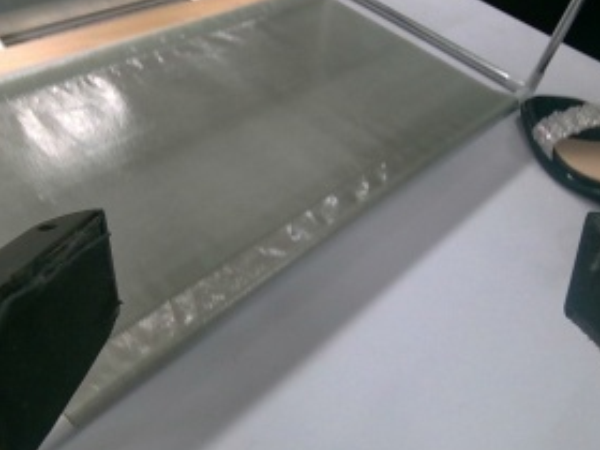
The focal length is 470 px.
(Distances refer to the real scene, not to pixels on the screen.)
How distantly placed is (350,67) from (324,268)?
0.751ft

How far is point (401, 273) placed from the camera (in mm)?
293

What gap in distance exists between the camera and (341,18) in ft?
1.612

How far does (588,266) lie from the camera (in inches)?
3.14

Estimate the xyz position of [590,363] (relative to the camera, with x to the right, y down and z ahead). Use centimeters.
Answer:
(17.2, 8.2, 26.6)

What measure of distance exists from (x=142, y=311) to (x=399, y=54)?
1.149ft

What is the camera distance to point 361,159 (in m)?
0.355

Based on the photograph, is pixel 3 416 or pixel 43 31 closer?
pixel 3 416

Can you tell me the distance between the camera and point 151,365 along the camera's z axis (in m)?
0.235

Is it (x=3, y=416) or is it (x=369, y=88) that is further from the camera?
(x=369, y=88)

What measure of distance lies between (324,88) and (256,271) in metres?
0.201

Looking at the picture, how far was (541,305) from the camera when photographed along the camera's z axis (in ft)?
0.949

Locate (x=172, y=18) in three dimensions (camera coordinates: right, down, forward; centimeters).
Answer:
(-12.2, -19.8, 45.1)

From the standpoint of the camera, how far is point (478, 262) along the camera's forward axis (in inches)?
12.03

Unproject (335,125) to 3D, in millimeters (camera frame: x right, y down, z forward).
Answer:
(29, -80, 377)

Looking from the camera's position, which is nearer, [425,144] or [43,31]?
[425,144]

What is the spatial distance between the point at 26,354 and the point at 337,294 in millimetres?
225

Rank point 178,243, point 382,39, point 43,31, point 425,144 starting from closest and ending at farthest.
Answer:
point 178,243, point 425,144, point 43,31, point 382,39

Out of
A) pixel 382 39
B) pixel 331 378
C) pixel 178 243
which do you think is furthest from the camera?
pixel 382 39

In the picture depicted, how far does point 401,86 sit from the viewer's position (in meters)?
0.424

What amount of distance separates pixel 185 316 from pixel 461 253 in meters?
0.182

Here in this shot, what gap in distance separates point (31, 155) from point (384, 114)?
26.9cm

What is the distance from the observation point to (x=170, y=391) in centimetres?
23.1
